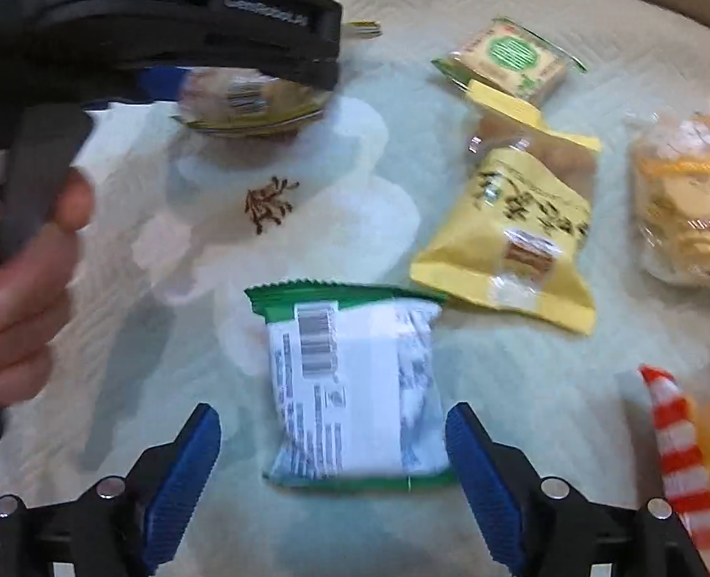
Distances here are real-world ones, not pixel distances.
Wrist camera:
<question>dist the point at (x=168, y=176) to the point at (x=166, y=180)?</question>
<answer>I'd say 0.002 m.</answer>
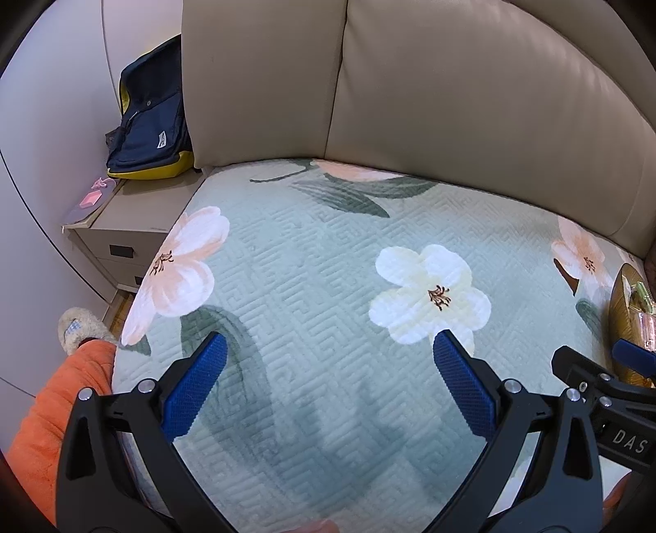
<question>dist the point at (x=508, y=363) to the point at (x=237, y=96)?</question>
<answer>I'd say 0.457 m.</answer>
